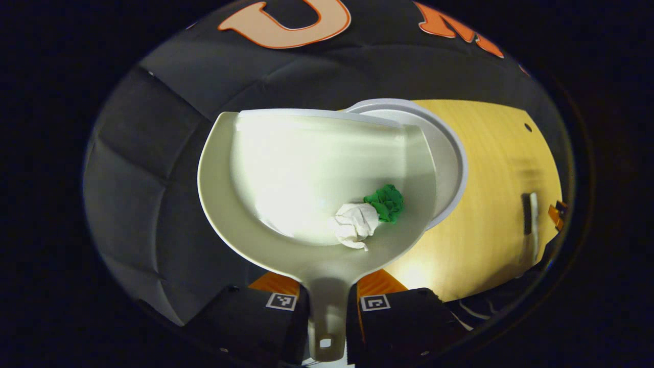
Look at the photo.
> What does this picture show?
A wide-angle view shows a pale dustpan holding crumpled white and green pieces, with a round whitish object, a yellow wood-like surface and a dark padded surface with orange letters behind it.
> Farther one, point (282, 278) or point (407, 177)?
point (407, 177)
> Camera distance of point (284, 116)?
145 mm
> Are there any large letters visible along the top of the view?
Yes, there are large orange letters on the dark surface at the top.
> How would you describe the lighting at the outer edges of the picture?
Very dark, almost black
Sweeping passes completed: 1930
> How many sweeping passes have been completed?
1930 passes
> Depth to point (339, 128), please.
154 mm
